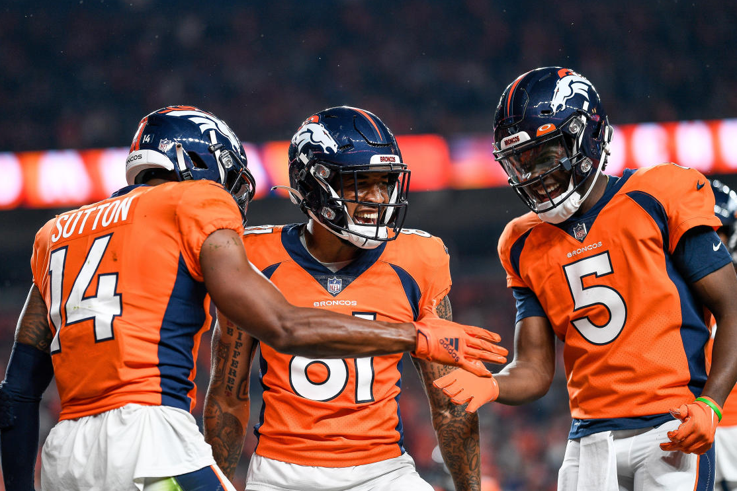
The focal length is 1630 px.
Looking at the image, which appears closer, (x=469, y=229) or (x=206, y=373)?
(x=206, y=373)

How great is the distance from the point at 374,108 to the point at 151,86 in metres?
4.72

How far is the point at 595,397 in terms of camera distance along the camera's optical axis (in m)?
6.22

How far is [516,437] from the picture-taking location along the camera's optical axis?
26.6 metres

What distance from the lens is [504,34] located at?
37304 millimetres

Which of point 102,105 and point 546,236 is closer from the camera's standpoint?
point 546,236

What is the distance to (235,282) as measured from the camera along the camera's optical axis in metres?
4.95

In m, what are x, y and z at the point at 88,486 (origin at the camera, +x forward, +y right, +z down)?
(4.76, -0.82, 0.70)

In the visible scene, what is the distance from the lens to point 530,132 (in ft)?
21.2

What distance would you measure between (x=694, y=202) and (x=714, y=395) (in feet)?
2.49

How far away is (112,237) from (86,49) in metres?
30.9

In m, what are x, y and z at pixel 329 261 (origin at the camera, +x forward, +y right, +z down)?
(6.58, -0.16, 0.06)

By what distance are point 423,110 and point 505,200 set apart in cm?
348

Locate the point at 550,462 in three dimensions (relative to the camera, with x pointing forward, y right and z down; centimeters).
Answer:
(2528, 282, 336)

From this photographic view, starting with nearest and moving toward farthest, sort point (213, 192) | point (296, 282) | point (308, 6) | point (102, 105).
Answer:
1. point (213, 192)
2. point (296, 282)
3. point (102, 105)
4. point (308, 6)

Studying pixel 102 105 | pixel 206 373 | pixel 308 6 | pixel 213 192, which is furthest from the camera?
pixel 308 6

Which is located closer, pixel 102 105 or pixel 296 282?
pixel 296 282

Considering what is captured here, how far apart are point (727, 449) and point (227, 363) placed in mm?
3475

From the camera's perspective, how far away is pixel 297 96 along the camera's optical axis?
34352 mm

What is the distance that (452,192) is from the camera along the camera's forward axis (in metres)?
31.2

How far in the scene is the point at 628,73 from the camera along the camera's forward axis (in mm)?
34597

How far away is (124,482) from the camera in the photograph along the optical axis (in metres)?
4.68

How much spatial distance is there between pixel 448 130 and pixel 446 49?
245 inches
